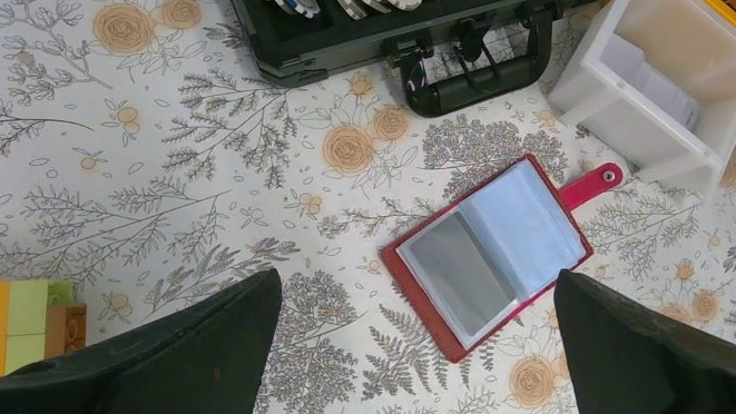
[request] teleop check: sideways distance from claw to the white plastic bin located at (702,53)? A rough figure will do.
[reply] It's 24 centimetres to the right.
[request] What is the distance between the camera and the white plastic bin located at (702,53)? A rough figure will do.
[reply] Around 42 centimetres.
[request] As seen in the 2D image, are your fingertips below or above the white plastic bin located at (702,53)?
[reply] The fingertips appear below the white plastic bin located at (702,53) in the 2D image.
